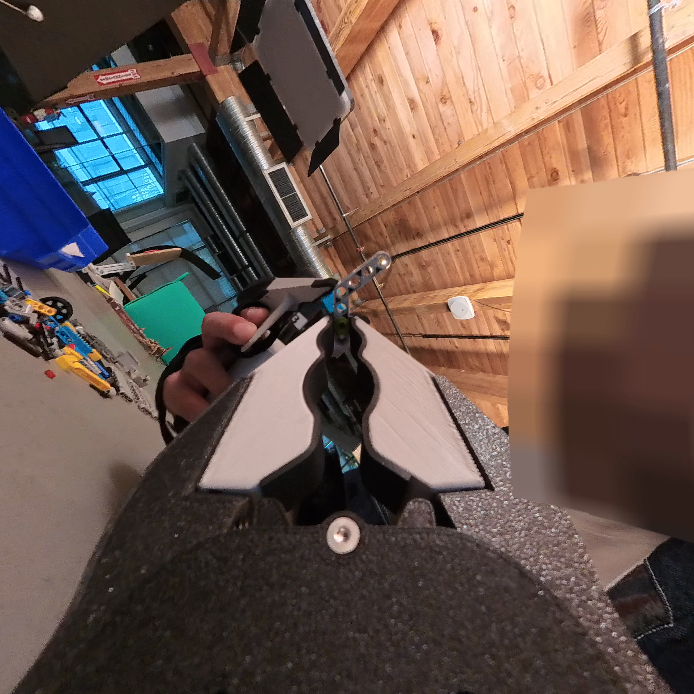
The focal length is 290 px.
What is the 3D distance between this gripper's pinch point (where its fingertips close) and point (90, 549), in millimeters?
189

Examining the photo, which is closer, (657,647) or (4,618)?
(4,618)

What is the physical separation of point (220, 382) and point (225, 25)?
4723 mm

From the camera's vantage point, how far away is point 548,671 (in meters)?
0.038

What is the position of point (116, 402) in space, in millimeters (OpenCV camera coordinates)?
(-286, 69, 361)

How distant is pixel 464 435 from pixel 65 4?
1.865 feet

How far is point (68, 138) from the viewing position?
3.055 meters

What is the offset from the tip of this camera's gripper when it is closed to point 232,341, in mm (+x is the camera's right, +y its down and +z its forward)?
(-77, 11, 43)

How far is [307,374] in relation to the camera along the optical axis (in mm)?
95

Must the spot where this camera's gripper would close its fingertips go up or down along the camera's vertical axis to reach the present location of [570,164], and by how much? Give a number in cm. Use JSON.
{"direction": "up", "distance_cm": 127.2}

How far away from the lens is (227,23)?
3129mm

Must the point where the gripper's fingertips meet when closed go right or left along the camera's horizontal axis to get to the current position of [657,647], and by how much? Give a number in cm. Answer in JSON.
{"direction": "right", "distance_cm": 19.1}

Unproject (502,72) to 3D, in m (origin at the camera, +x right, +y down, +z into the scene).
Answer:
(1.083, -1.909, 2.027)

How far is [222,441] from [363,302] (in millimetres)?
4843

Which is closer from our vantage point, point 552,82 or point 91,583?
point 91,583

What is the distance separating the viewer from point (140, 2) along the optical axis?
1.260 feet

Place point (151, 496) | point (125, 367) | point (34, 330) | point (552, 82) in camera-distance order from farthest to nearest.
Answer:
1. point (552, 82)
2. point (125, 367)
3. point (34, 330)
4. point (151, 496)

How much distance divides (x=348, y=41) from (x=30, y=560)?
3399 millimetres

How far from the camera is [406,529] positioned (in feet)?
0.172

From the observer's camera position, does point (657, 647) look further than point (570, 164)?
No

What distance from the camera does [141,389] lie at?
0.489 m

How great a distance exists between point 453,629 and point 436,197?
3.384 m

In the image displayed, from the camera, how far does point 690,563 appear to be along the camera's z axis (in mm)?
203

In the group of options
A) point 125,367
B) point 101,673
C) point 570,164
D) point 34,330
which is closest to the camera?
point 101,673

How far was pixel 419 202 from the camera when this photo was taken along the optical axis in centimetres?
309.4

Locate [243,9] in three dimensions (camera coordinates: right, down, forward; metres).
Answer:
(-0.215, -0.702, 0.605)

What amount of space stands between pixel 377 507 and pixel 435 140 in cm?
315.5
